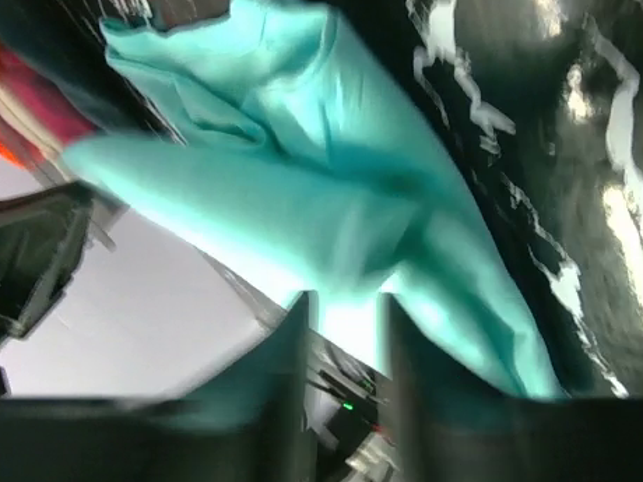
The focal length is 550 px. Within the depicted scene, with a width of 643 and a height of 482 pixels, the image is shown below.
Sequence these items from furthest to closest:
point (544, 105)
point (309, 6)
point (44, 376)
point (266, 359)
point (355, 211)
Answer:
point (44, 376) → point (355, 211) → point (309, 6) → point (544, 105) → point (266, 359)

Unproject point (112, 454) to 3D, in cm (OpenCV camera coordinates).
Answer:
(-1.2, 1.2, 3.3)

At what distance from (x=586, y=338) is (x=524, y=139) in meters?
0.09

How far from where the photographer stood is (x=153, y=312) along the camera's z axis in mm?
918

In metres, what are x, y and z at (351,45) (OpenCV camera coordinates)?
(0.009, -0.055, 0.152)

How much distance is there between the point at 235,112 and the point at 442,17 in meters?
0.13

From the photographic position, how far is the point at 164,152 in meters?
0.25

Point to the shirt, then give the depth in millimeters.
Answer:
[308, 151], 192 millimeters

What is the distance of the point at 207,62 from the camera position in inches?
9.07

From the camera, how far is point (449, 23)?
0.13m

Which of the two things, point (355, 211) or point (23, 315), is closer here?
point (355, 211)

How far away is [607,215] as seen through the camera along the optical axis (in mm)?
138

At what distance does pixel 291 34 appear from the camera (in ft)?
0.54

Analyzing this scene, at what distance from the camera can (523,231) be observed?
0.17 meters

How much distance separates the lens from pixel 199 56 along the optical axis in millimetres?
233

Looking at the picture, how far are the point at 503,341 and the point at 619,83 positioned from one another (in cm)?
11.0

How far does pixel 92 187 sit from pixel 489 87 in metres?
0.24

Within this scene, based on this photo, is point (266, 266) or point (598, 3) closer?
point (598, 3)
